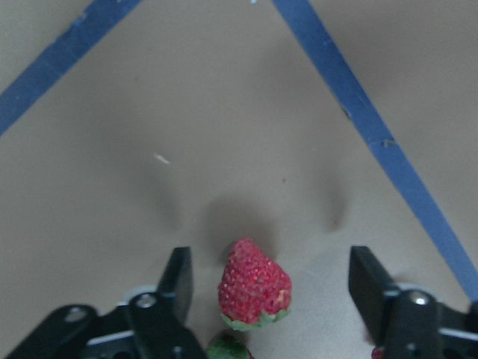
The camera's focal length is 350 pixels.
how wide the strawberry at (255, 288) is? 31 millimeters
